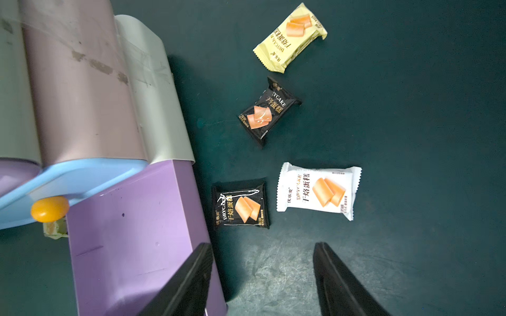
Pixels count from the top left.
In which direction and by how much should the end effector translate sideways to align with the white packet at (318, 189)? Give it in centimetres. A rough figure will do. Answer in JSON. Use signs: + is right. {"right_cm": 7}
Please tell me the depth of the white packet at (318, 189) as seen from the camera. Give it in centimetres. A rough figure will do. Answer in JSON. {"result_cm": 20}
